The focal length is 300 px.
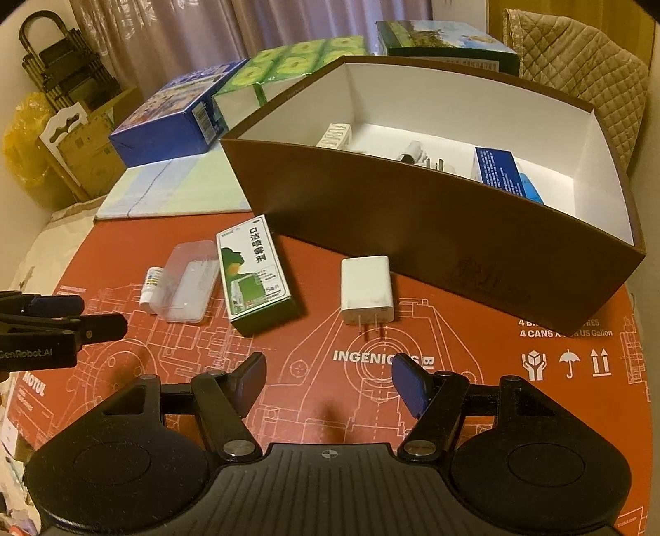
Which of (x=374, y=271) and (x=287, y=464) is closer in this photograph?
(x=287, y=464)

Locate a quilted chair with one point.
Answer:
[578,70]

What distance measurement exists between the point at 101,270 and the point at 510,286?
1.630 ft

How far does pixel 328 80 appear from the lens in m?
0.335

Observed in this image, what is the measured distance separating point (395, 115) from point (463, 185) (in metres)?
0.291

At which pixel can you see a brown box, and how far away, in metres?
(433, 231), 0.206 metres

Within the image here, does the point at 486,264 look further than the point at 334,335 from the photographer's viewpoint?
No

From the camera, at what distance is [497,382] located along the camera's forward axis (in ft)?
0.662

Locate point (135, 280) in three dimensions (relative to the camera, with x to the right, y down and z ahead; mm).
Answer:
(-244, -6, 335)

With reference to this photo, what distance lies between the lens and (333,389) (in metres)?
0.226

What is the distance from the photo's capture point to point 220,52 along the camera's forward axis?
46.23 inches

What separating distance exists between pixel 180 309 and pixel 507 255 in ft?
0.964

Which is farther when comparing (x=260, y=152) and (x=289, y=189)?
(x=289, y=189)

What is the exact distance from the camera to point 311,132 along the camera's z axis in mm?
348

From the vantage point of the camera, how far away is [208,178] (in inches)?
16.58

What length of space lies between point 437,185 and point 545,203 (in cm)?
22.2

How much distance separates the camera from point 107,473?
40 mm

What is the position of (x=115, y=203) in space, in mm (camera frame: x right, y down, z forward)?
(-390, -150, 451)

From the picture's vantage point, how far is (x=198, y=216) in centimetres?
37.9
